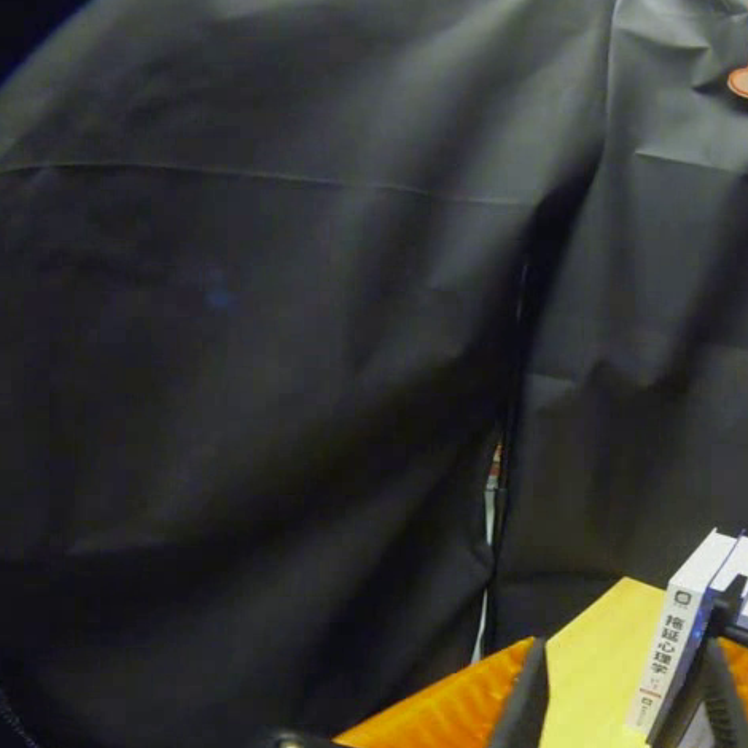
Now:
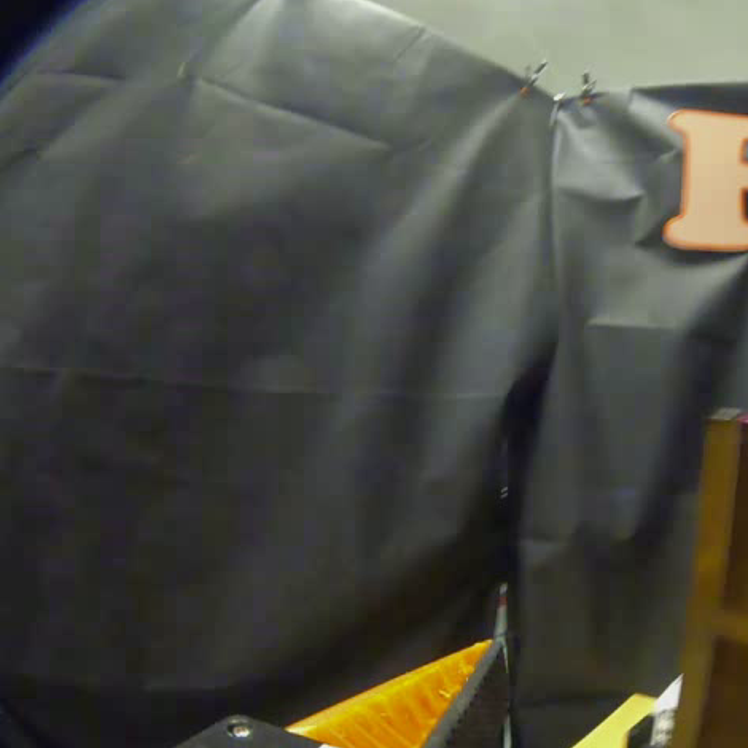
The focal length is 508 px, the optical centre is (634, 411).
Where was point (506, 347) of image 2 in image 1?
[545, 163]
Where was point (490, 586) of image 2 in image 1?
[486, 430]
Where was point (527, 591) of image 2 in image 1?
[528, 434]
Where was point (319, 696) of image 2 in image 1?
[276, 550]
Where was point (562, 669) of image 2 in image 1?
[555, 537]
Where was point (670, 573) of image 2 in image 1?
[687, 440]
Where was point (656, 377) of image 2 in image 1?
[703, 216]
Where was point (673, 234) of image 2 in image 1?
[738, 84]
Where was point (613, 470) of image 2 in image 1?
[642, 315]
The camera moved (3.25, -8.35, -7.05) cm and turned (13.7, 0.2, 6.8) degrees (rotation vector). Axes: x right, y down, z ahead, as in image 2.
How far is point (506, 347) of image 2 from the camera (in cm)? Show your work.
Same point in image 1: (545, 163)
Lens distortion: too large to triangulate
Depth by eye ≈ 64.6 cm
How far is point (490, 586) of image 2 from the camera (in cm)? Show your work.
Same point in image 1: (486, 430)
Lens distortion: too large to triangulate
Depth by eye ≈ 67.4 cm
